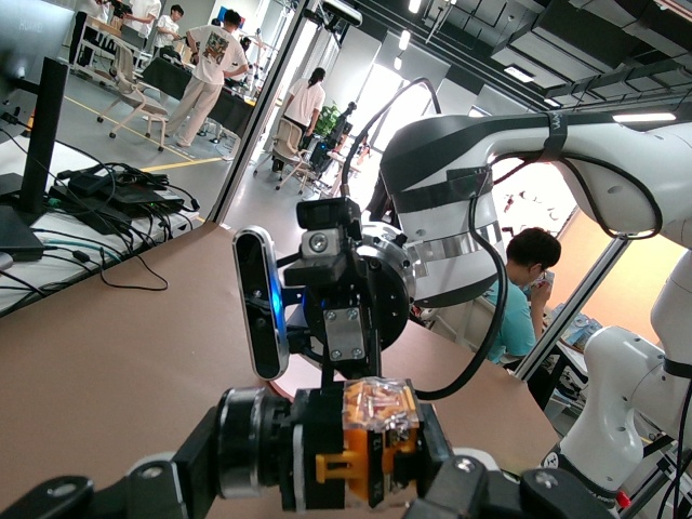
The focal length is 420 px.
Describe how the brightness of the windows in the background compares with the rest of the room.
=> The windows are very bright and washed out, while the rest of the room is more moderately lit.
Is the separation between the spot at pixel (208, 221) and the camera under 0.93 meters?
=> no
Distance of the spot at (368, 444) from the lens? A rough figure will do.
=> 0.12 meters
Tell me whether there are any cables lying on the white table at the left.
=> Yes, several cables are lying on the white table at the left.
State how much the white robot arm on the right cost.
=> I can't tell from the photo how much the white robot arm cost.
